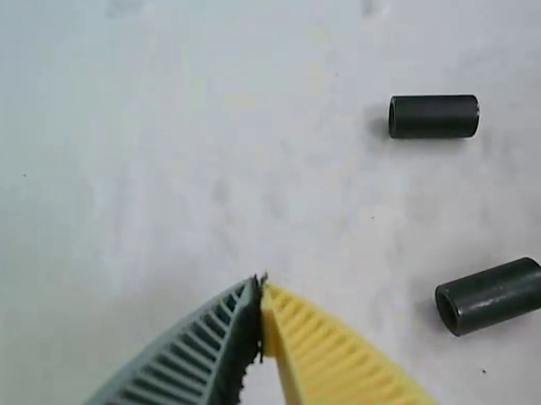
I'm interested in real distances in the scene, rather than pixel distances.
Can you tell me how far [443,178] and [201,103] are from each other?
0.413 feet

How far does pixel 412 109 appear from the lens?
21.0 cm

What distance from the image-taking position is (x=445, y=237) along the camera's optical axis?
0.640 feet

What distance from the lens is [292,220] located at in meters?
0.209

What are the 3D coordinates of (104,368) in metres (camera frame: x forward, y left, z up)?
(0.196, 0.067, -0.067)

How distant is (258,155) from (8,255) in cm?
12.3

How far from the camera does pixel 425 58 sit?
0.783ft

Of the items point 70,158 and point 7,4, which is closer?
point 70,158

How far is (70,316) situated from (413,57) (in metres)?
0.203

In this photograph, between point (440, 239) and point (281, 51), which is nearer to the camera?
point (440, 239)

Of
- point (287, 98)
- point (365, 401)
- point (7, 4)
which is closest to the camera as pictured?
point (365, 401)

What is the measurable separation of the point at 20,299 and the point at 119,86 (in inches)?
4.65

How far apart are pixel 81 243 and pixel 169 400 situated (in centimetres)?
14.9

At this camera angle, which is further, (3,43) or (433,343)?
(3,43)

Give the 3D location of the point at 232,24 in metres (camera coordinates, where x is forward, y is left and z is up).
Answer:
(0.268, 0.021, 0.100)

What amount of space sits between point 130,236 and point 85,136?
6.6cm

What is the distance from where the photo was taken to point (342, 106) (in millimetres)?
232

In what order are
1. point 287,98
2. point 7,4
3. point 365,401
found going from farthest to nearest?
point 7,4 > point 287,98 > point 365,401

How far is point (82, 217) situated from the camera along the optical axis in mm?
226

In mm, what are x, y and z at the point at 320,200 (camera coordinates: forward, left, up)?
(210, -23, 1)

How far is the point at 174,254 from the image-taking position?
8.28 inches

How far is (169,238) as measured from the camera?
0.703 ft

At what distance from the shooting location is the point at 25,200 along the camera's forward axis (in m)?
0.236
